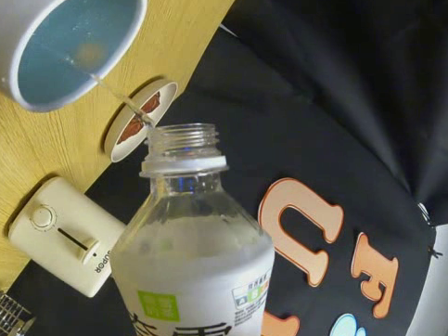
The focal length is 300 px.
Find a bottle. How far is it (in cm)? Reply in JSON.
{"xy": [191, 253], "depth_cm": 8.5}
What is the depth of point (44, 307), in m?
0.546
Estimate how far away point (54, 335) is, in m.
0.539
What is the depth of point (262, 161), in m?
0.840
